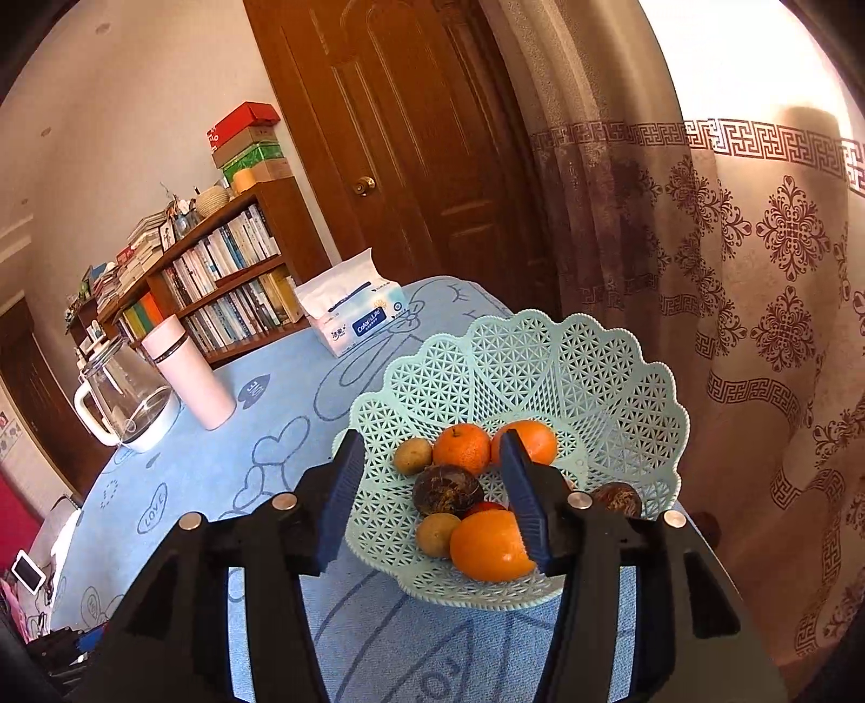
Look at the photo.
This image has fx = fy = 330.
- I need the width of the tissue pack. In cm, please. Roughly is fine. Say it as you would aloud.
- twelve centimetres
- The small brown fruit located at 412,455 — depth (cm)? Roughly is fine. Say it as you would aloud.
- twenty-one centimetres
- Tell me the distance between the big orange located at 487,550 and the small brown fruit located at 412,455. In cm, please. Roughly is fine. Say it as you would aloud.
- nine centimetres
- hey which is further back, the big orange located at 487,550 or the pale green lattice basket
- the pale green lattice basket
